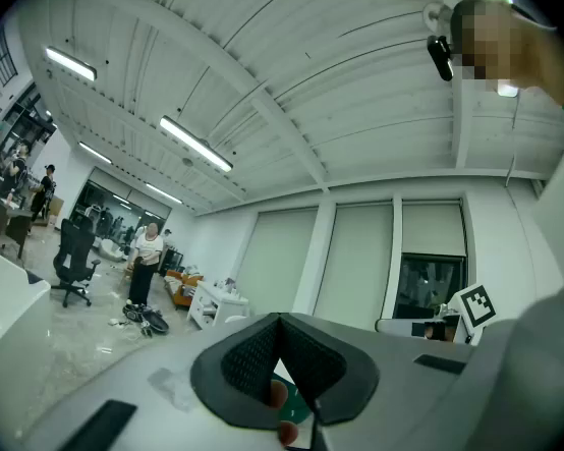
From the lens, the point at (x=399, y=302) is about 4 feet away.
From the lens, the point at (x=254, y=274) is about 9 feet away.
From the lens, the point at (x=212, y=244) is about 13 feet away.
From the lens, the point at (x=362, y=274) is about 5 feet away.
From the lens, the point at (x=331, y=305) is about 5 feet away.
From the lens, the point at (x=327, y=237) is about 7 feet away.
The point at (x=206, y=262) has a depth from the camera of 12 feet.
Measured point to point, the point at (x=254, y=274) and the point at (x=206, y=262) are 6 feet apart.
